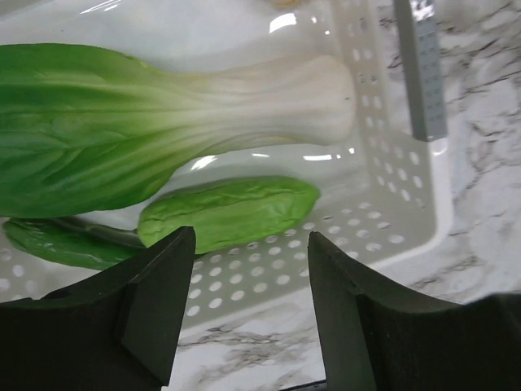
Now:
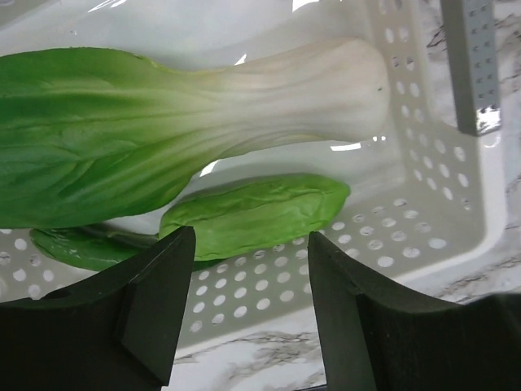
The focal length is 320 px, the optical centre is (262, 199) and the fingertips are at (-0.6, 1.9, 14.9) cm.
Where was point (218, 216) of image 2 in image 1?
[197, 212]
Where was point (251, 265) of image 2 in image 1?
[226, 261]
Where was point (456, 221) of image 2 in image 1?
[412, 219]
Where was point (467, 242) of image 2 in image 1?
[421, 237]
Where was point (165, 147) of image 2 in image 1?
[152, 141]
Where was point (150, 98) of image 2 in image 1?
[140, 94]
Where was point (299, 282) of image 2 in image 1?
[272, 275]
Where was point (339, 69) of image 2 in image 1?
[313, 79]
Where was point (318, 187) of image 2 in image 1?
[291, 188]
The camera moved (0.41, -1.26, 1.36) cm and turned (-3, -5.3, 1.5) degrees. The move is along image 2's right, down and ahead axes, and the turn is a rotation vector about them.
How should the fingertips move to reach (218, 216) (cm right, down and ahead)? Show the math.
In image 1: (197, 212)
Lens distortion: small
Without the rotation = (197, 212) rotated by (3, 5.3, -1.5) degrees = (228, 196)
Parallax in y = 196 − 216 = -20 px
Pixels from centre = 196 − 199 = -3 px
Depth = (focal length × move down − pixels from centre × move ahead) ÷ parallax = (320 × (-1.26) − (-3) × 1.36) ÷ (-20) = (-403.2 − (-4.08)) ÷ (-20) = -399.12 ÷ (-20) = 20.0 cm
Right of the camera = (x − centre x) × depth ÷ focal length = (218 − 262) × 20.0 ÷ 320 = -2.8 cm
Down from the camera = (y − centre y) × depth ÷ focal length = (216 − 199) × 20.0 ÷ 320 = 1.1 cm
Offset = (right, down, depth) − fingertips = (-2.8, 1.1, 20.0) − (-0.6, 1.9, 14.9) = (-2.2, -0.8, 5.1) cm
Would the fingertips close on that exact spot? no
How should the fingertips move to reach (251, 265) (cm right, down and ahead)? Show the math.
In image 1: (226, 261)
Lens distortion: small
Without the rotation = (226, 261) rotated by (3, 5.3, -1.5) degrees = (257, 244)
Parallax in y = 244 − 265 = -21 px
Pixels from centre = 244 − 199 = 45 px
Depth = (focal length × move down − pixels from centre × move ahead) ÷ parallax = (320 × (-1.26) − 45 × 1.36) ÷ (-21) = (-403.2 − 61.2) ÷ (-21) = -464.4 ÷ (-21) = 22.1 cm
Right of the camera = (x − centre x) × depth ÷ focal length = (251 − 262) × 22.1 ÷ 320 = -0.8 cm
Down from the camera = (y − centre y) × depth ÷ focal length = (265 − 199) × 22.1 ÷ 320 = 4.6 cm
Offset = (right, down, depth) − fingertips = (-0.8, 4.6, 22.1) − (-0.6, 1.9, 14.9) = (-0.2, 2.7, 7.2) cm
Would the fingertips close on that exact spot? no
